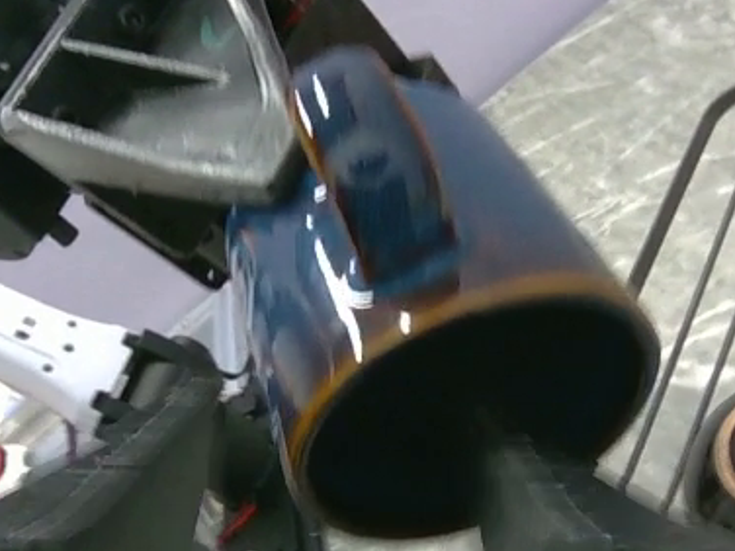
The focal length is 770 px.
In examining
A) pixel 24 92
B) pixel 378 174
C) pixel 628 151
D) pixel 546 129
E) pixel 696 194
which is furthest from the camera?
pixel 546 129

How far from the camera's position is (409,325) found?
0.10 m

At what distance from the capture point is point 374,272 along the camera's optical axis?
0.357 ft

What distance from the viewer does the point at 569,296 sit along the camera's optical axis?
107 mm

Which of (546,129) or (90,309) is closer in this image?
(546,129)

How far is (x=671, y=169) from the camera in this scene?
0.52m

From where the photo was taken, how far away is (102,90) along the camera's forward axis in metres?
0.18

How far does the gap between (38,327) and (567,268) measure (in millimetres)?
457

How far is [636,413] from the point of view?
0.13 meters

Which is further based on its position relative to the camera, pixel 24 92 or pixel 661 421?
pixel 661 421

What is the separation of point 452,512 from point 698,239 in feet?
1.25

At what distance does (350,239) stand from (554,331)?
4.8 cm

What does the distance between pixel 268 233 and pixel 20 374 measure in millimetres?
416

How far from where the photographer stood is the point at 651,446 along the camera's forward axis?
40.2cm

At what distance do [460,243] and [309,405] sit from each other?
32 mm

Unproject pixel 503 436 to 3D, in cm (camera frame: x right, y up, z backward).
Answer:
(2.0, -2.4, -11.2)

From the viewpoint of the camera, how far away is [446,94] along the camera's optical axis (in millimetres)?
150

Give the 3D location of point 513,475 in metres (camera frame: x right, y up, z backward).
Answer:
(0.019, -0.026, -0.099)

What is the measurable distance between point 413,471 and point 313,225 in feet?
0.17

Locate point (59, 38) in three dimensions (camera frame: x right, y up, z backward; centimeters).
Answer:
(-6.9, 5.3, -17.4)

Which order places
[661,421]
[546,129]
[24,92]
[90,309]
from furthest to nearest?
[90,309], [546,129], [661,421], [24,92]

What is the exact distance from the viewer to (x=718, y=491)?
0.927 ft
